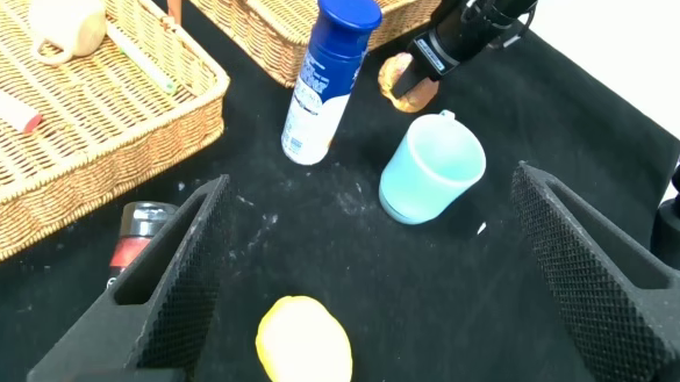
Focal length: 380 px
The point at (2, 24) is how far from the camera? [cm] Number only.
37.5
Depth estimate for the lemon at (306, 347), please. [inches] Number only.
10.1
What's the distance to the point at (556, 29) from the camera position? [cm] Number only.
70.8
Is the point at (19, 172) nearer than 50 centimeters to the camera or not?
yes
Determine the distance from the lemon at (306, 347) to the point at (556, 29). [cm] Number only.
75.1
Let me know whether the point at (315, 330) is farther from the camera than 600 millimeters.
no
